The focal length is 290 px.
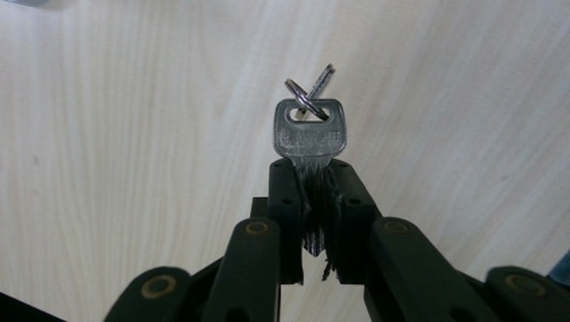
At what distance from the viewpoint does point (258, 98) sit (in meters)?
0.191

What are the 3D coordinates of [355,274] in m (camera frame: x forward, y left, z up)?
(0.080, -0.020, -0.032)

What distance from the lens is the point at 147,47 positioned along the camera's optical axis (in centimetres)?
19.6

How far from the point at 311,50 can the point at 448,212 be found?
0.446 ft

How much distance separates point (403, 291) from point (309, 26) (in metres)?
0.157

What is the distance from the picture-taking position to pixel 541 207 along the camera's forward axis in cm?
17.6

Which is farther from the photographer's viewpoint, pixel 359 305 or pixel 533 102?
pixel 359 305

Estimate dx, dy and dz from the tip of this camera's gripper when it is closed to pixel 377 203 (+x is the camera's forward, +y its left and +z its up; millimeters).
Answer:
(84, -52, -22)

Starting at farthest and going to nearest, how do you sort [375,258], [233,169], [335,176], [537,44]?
[233,169] → [537,44] → [335,176] → [375,258]

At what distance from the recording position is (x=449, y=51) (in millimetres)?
161

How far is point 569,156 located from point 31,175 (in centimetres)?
39.4

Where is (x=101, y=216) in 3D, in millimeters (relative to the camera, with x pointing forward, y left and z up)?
(252, 159, -49)

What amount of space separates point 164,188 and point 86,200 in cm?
8.1

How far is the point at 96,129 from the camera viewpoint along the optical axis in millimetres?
225

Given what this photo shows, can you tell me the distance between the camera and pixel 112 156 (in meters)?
0.229

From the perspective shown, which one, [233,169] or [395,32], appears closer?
[395,32]

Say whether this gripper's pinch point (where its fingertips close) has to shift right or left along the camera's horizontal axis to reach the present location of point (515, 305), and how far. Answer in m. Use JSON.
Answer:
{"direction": "right", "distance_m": 0.029}

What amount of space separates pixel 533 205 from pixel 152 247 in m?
0.280

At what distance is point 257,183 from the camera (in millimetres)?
211

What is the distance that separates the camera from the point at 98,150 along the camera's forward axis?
0.757ft

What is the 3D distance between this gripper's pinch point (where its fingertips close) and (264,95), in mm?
94

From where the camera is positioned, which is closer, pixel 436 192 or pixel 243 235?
pixel 243 235

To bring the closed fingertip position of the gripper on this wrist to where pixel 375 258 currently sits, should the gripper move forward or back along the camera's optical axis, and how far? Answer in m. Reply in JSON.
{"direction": "back", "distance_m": 0.045}

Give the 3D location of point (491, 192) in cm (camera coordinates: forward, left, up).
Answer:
(17.9, -12.9, -2.0)

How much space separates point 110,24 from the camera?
0.643ft

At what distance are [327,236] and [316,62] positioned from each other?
0.394 feet

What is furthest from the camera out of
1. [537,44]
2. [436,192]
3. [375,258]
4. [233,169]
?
[233,169]
